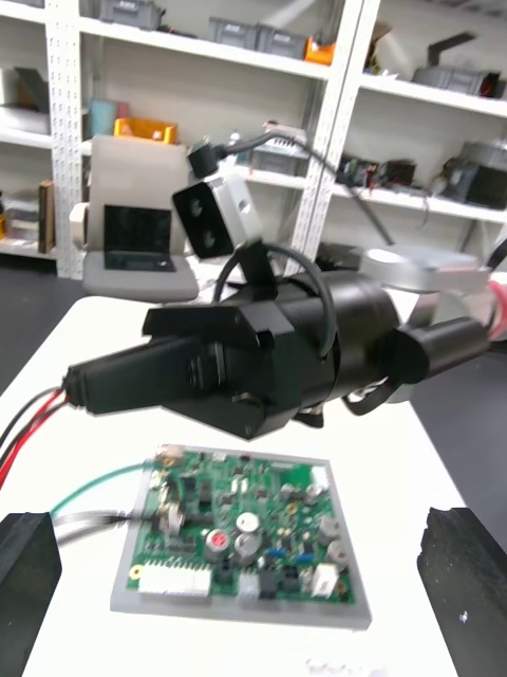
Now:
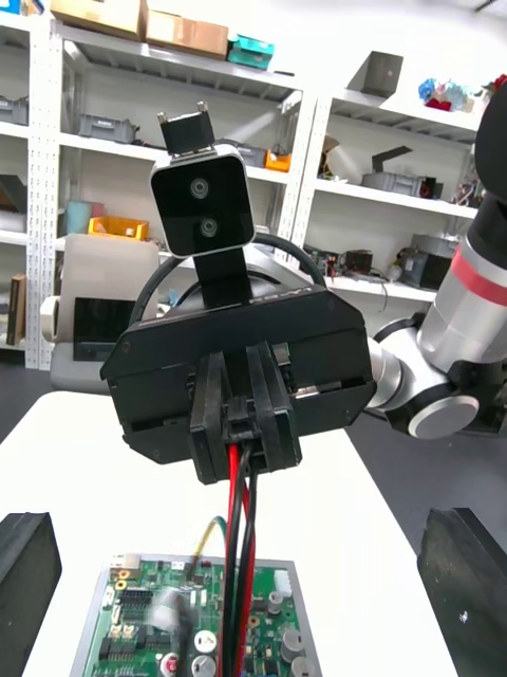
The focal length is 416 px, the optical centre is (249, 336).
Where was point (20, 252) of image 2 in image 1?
[45, 156]
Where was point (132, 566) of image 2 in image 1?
[176, 455]
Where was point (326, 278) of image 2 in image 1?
[364, 191]
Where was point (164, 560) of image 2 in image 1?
[205, 451]
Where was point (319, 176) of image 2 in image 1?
[365, 70]
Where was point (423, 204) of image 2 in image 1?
[480, 105]
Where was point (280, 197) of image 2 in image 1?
[319, 96]
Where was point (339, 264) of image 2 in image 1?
[379, 175]
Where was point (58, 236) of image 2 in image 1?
[83, 139]
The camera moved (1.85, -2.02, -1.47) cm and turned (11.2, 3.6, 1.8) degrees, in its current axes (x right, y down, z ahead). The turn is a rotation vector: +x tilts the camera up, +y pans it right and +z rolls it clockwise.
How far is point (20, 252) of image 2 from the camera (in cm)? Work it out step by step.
Same point in image 1: (45, 156)
Lens distortion: small
Without the rotation = (45, 156) rotated by (-11.2, -3.6, -1.8) degrees = (21, 248)
Disparity in y = 248 - 252 = -4 px, too small to triangulate
Depth by eye: about 256.1 cm
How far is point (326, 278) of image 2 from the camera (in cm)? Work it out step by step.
Same point in image 1: (364, 191)
Lens distortion: small
Without the rotation = (364, 191) rotated by (-11.2, -3.6, -1.8) degrees = (329, 276)
Disparity in x = 329 - 326 = 3 px, too small to triangulate
Depth by eye: about 267.2 cm
